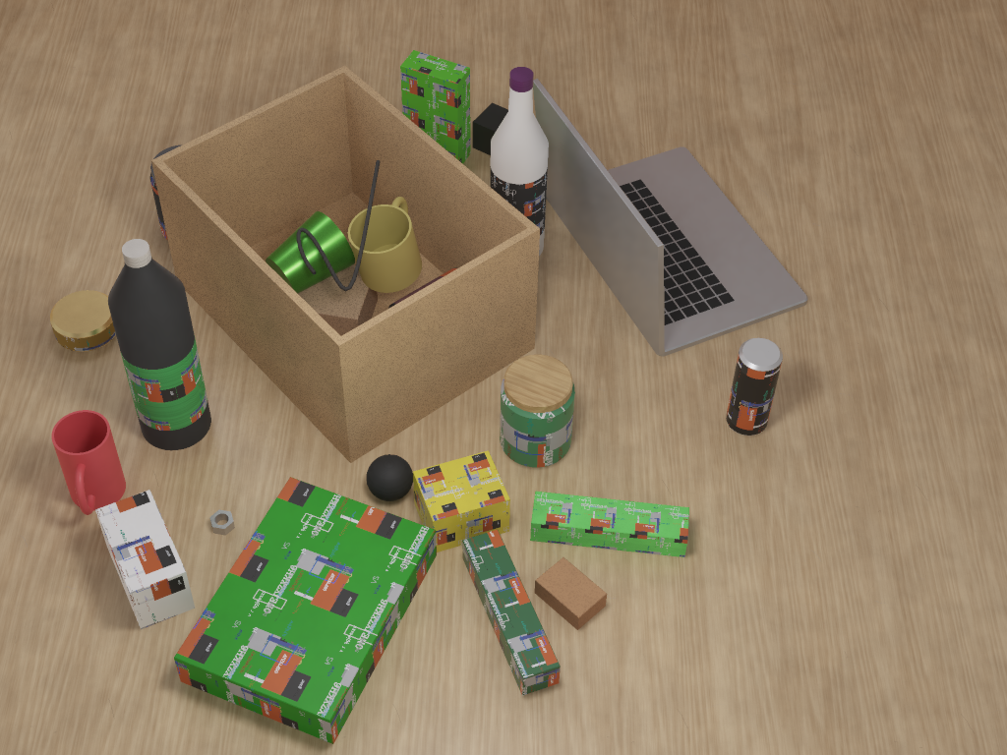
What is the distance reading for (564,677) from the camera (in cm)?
174.2

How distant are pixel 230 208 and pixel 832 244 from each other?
0.835 m

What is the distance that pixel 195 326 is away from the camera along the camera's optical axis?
6.801 feet

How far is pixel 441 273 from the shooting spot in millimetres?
2139

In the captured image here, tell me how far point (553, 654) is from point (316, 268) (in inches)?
23.67

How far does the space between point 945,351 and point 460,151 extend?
73.7 cm

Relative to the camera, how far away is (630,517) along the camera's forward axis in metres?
1.837

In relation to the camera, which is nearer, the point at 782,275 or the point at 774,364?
the point at 774,364

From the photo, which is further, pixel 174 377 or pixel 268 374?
pixel 268 374

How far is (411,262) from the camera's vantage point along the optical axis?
2.003m

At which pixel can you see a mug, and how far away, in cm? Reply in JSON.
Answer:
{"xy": [92, 468], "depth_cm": 181.9}

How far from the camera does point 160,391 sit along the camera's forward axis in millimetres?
1852

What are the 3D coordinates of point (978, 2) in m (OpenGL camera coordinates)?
(0.781, 0.616, -2.559)

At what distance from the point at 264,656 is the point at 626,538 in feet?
1.453

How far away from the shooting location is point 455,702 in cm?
172.0

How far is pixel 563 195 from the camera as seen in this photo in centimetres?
215.0

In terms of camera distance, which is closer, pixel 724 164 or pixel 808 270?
pixel 808 270

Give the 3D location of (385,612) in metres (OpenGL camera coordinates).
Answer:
(-0.130, -0.261, -1.730)
